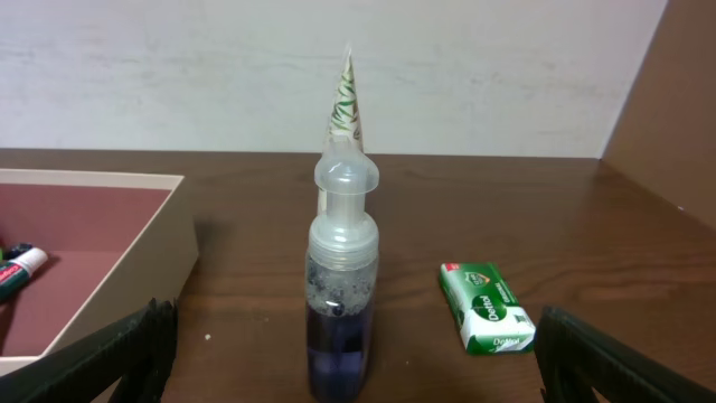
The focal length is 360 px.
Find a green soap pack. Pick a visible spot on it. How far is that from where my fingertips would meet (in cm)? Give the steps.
Where the fingertips would meet: at (353, 333), depth ≈ 9.5 cm
Green soap pack: at (496, 326), depth ≈ 28.3 cm
Ahead = object depth − fingertip depth = 28.3 − 9.5 = 18.8 cm
Right of the fingertips ≈ 11.1 cm
Down from the fingertips ≈ 6.4 cm
Total distance = √(ahead² + right² + down²) = √(18.8² + 11.1² + 6.4²) = 22.8 cm
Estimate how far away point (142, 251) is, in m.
0.246
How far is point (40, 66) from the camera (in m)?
0.515
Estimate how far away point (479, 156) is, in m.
0.657
